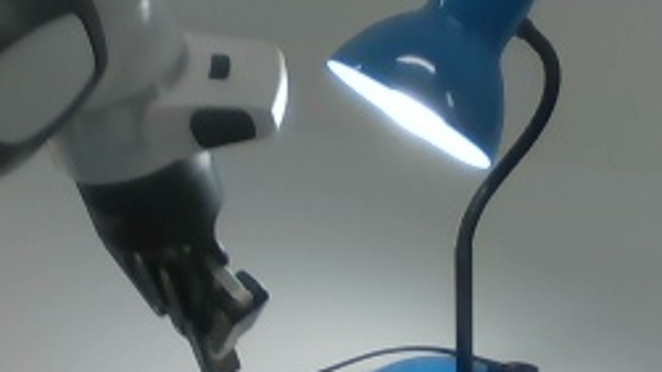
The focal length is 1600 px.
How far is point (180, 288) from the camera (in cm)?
88.9
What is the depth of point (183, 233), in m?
0.851
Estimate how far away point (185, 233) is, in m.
0.853
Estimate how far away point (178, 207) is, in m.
0.843
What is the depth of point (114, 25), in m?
0.767
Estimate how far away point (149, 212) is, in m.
0.837
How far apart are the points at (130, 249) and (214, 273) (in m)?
0.048
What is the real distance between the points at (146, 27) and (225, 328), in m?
0.184
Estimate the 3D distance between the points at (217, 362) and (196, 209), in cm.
12.4
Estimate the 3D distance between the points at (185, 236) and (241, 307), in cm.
5.0
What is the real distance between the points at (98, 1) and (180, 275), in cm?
18.9
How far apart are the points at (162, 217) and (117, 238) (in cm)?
3.0
